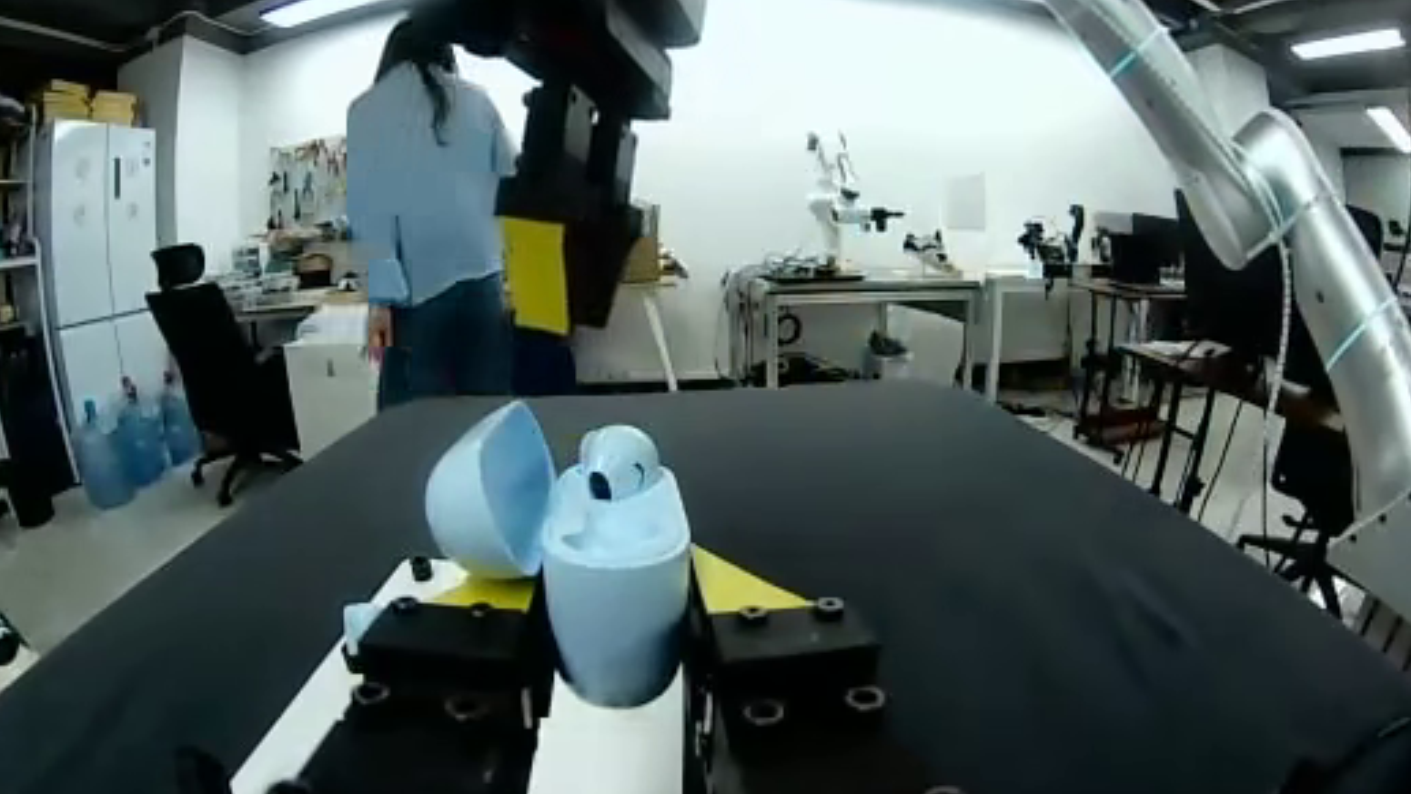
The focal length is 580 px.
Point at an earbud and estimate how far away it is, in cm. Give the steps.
Location: (620, 459)
Endpoints: (582, 470), (656, 452)
Size in pixels = √((656 − 582)² + (470 − 452)²) = 76 px
Actual size ≈ 1.5 cm
Distance from the camera = focal length × actual size / size in pixels = 580 × 1.5 / 76 = 11.4 cm
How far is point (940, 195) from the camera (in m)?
2.840
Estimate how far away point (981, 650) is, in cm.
19.7
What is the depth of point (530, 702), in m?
0.075
